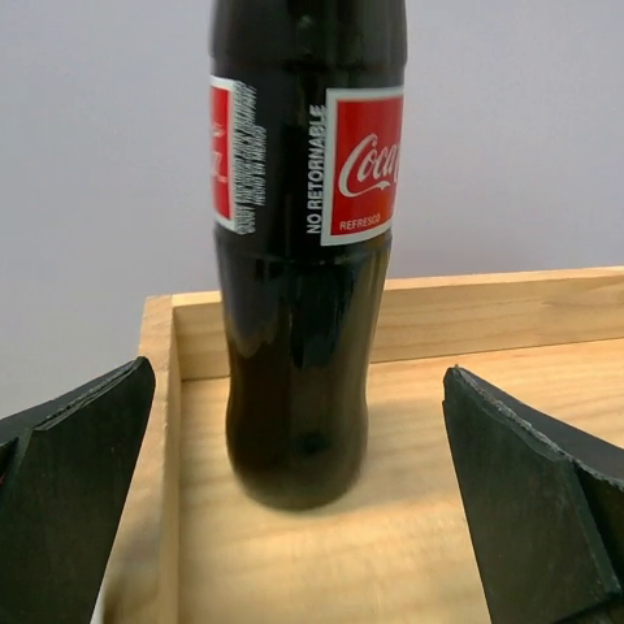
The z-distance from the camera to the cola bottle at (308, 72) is 5.3 in.
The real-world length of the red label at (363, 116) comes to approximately 1.7 in.
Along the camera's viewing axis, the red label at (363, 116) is 5.7 in out.
